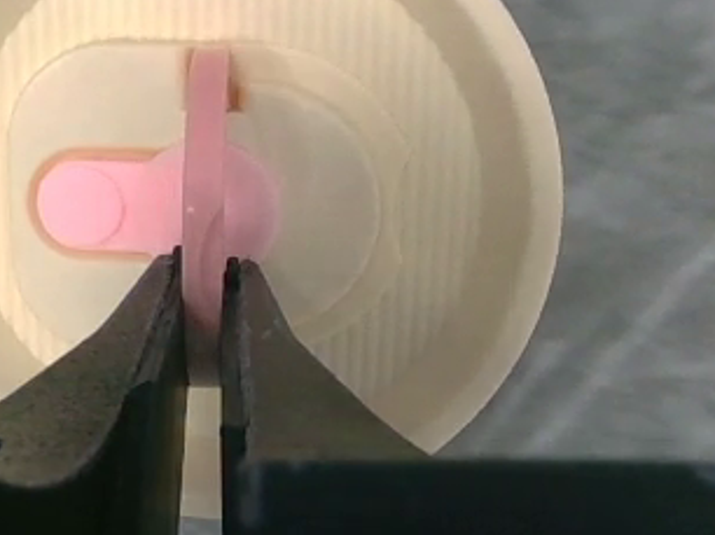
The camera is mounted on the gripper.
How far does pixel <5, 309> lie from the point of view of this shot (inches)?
~6.2 inches
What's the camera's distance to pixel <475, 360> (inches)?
~6.2 inches
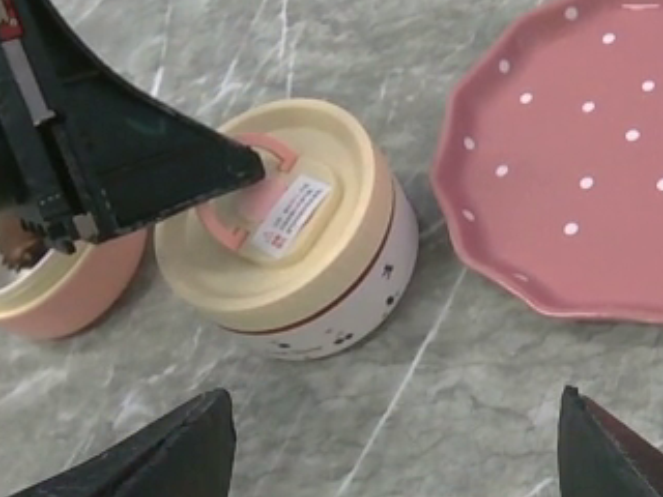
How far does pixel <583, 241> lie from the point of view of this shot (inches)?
~14.2 inches
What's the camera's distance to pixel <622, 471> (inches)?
~3.8 inches
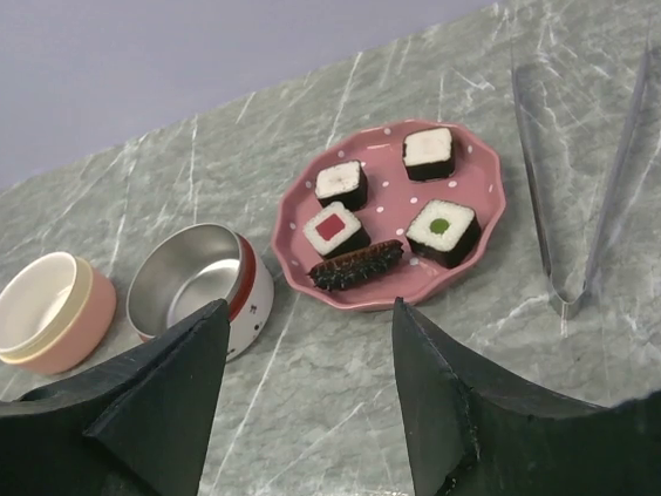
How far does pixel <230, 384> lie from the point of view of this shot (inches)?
~14.2 inches
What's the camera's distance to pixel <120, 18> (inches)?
~21.8 inches
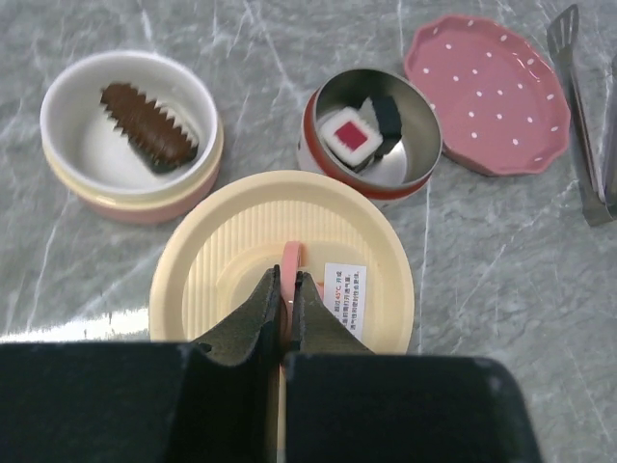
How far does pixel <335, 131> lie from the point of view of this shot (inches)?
~11.2 inches
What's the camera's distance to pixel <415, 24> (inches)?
~16.7 inches
